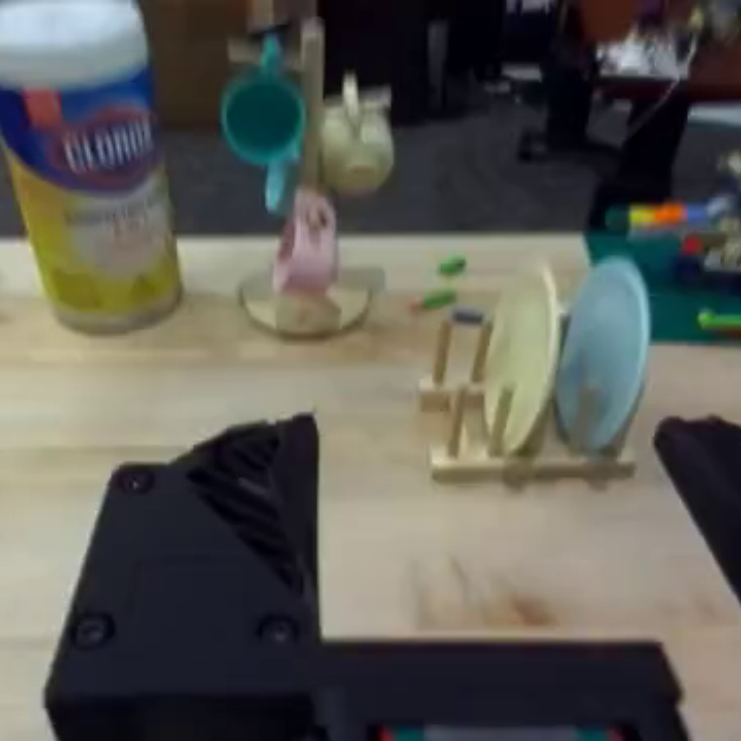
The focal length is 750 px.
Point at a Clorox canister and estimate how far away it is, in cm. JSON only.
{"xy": [62, 48], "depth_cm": 45.7}
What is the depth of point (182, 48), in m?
2.922
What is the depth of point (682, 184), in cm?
268.7
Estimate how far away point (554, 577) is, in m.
0.415
